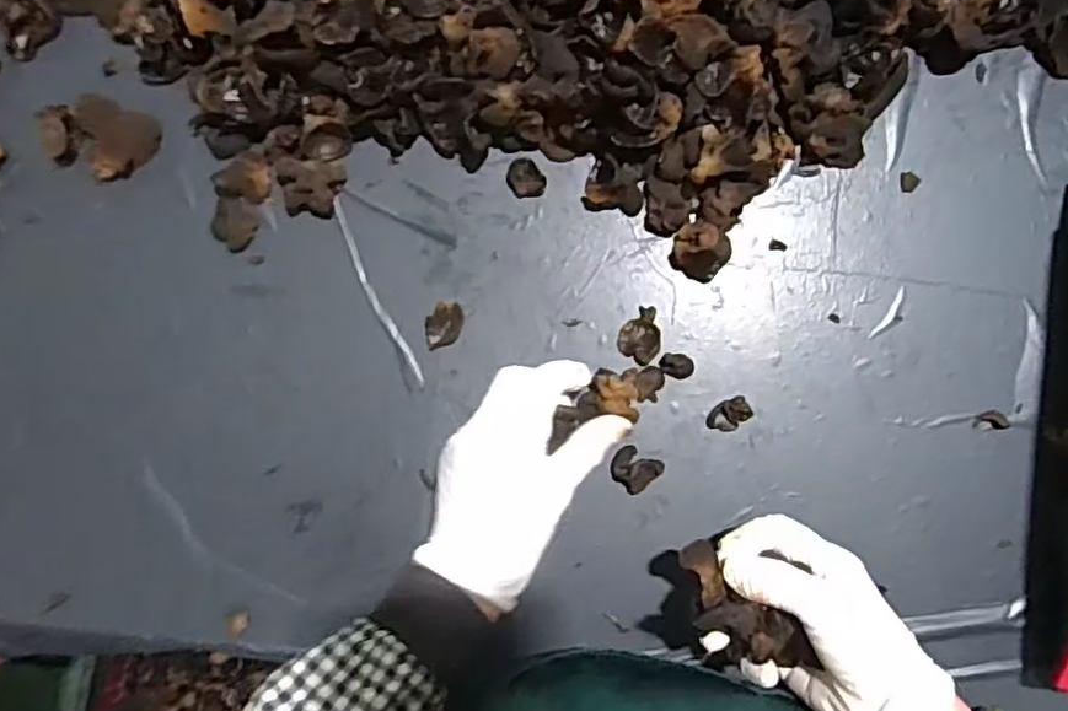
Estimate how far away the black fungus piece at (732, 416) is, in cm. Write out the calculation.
Edge pixels: (707, 428), (747, 400)
True span ≈ 3.2 cm
Apparent span = √((747 - 707)² + (428 - 400)²) = 49 px
Focal length ≈ 790 px
Depth = focal length · true span / apparent span = 790 · 3.2 / 49 = 51.6 cm
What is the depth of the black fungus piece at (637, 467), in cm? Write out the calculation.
Edge pixels: (616, 451), (652, 483)
True span ≈ 3.1 cm
Apparent span = √((652 - 616)² + (483 - 451)²) = 48 px
Depth = focal length · true span / apparent span = 790 · 3.1 / 48 = 51.0 cm
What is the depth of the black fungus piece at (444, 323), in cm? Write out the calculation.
Edge pixels: (444, 301), (444, 348)
True span ≈ 3.0 cm
Apparent span = 348 - 301 = 47 px
Depth = focal length · true span / apparent span = 790 · 3.0 / 47 = 50.4 cm
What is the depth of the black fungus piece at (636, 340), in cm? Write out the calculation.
Edge pixels: (640, 307), (640, 367)
True span ≈ 3.9 cm
Apparent span = 367 - 307 = 60 px
Depth = focal length · true span / apparent span = 790 · 3.9 / 60 = 51.4 cm
